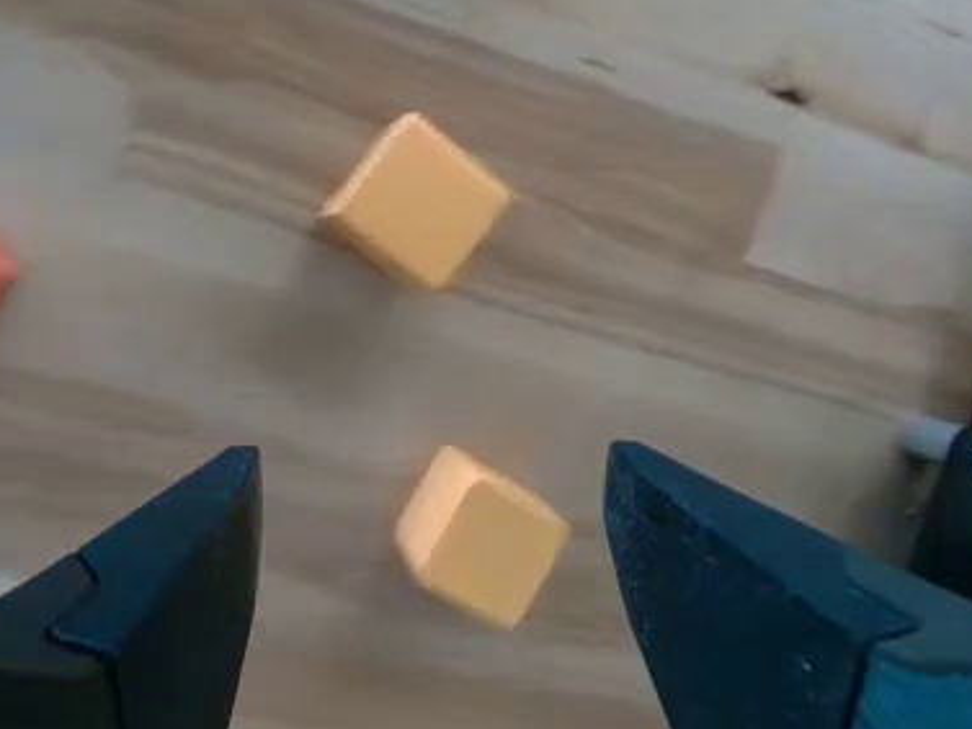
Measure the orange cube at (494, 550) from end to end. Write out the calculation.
Actual size ~ 4.1 cm
Edges: (407, 499), (545, 580)
Size in the image = sqrt((545 - 407)**2 + (580 - 499)**2) = 160 px
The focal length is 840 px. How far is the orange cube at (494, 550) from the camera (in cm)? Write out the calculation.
Depth = focal length * actual size / size in the image = 840 * 4.1 / 160 = 21.5 cm
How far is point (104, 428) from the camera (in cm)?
21.2
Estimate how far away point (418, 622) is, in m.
0.231
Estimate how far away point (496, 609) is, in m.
0.205
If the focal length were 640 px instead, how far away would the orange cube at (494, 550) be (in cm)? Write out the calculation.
Depth = focal length * actual size / size in the image = 640 * 4.1 / 160 = 16.4 cm
